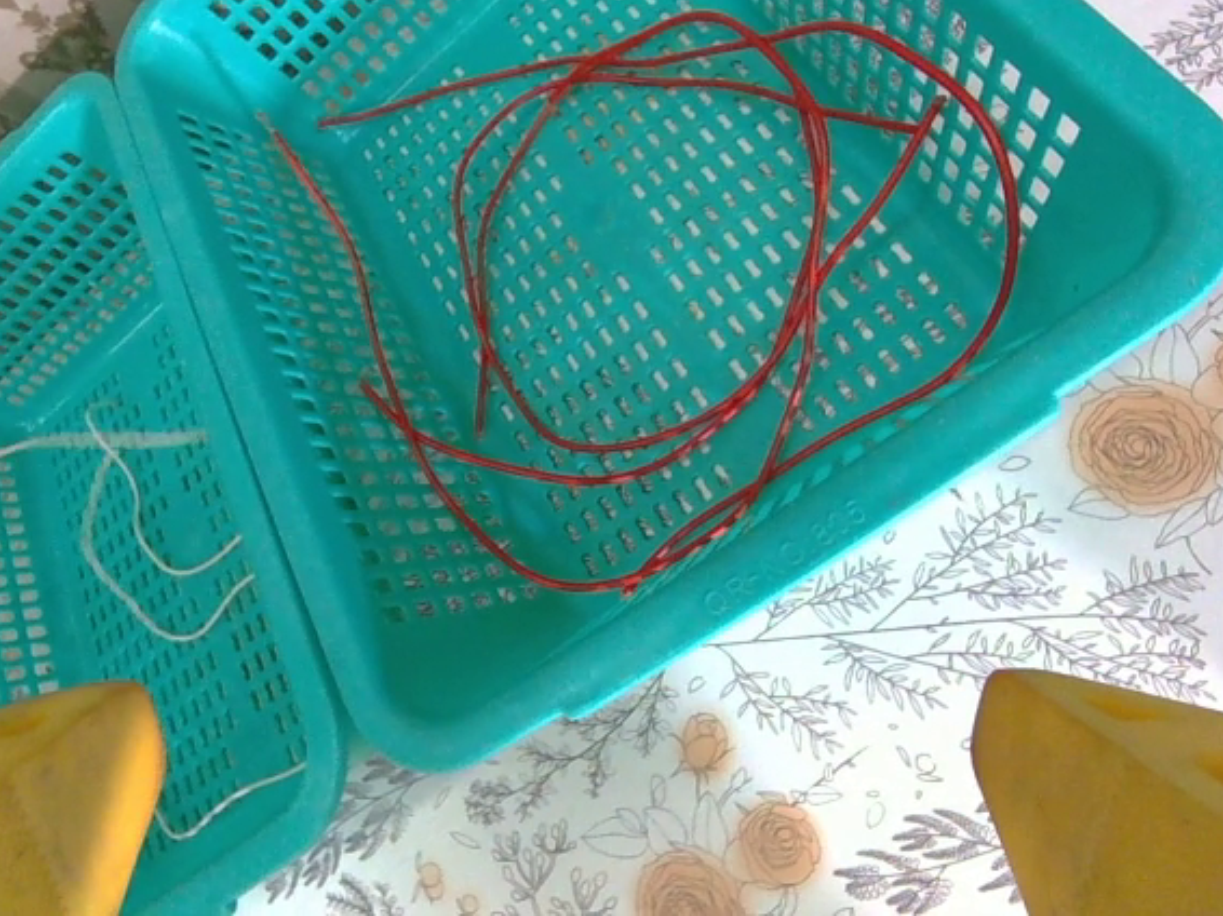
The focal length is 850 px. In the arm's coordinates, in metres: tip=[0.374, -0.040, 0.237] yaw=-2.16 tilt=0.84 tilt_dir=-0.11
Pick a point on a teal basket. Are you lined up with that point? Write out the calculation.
Teal basket: at (653, 223)
Where the gripper would land if it went straight down: (867, 661)
Gap right in the image ≈ -0.063 m
Gap up in the image ≈ 0.175 m
Image right, in the arm's axes = (cos(yaw), sin(yaw)) = (cos(-2.16), sin(-2.16)) = (-0.556, -0.831)
Image up, in the arm's axes = (-sin(yaw), cos(yaw)) = (0.831, -0.556)
Move = gap right × image right + gap up × image up = -0.063 × (-0.556, -0.831) + 0.175 × (0.831, -0.556) = (0.180, -0.045) m
New position = tip + move = (0.374, -0.040) + (0.180, -0.045) = (0.554, -0.085) m
Distance to move = √(0.180² + (-0.045)²) = 0.186 m
Lined up (within 0.02 m)? 0.186 ≥ 0.02, so no
